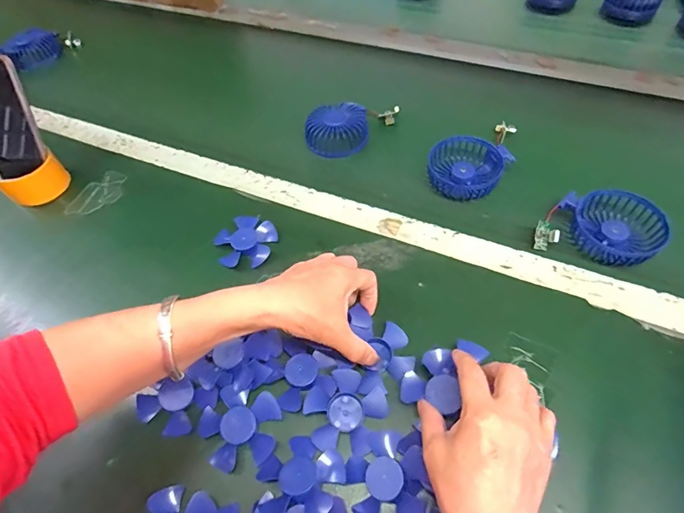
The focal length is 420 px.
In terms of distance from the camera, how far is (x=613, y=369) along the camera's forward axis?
0.377m

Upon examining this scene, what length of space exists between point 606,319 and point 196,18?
2.792ft

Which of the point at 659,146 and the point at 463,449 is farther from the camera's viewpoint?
the point at 659,146

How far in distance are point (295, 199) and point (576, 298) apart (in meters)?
0.329

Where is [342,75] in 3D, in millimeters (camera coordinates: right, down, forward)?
(1, -336, 774)

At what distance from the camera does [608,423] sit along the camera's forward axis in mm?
354

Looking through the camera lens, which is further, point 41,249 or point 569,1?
point 569,1

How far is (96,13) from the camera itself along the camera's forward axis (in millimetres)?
841

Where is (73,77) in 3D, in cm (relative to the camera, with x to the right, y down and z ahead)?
(-52.0, -34.6, 80.1)

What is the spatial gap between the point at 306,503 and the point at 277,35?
0.779 meters

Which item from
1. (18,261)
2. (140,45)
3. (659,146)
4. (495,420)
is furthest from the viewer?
(140,45)

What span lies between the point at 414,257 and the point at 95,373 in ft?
1.024

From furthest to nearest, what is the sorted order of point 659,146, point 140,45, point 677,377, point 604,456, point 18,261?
point 140,45 > point 659,146 > point 18,261 > point 677,377 > point 604,456

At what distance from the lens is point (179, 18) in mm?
812

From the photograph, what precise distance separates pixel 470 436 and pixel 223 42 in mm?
838

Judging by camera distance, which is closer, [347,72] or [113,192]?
[113,192]

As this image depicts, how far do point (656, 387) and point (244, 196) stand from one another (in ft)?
1.552

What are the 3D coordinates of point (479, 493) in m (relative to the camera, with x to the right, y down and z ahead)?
(0.088, 0.152, 0.266)

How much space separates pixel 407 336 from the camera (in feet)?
1.330

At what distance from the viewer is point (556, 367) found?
1.243ft

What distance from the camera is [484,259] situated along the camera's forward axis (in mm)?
448

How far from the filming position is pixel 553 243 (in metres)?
0.455

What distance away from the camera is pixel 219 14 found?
0.784 m
